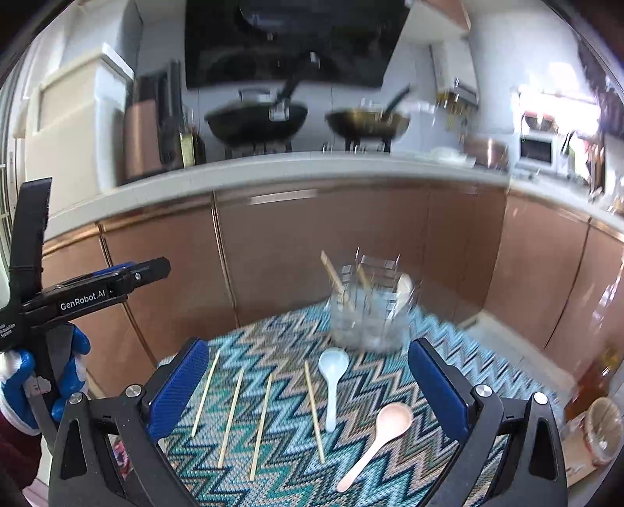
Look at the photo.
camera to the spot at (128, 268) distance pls 5.6 inches
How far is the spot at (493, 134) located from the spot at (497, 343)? 52.6 inches
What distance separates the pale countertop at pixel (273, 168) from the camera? 16.9 inches
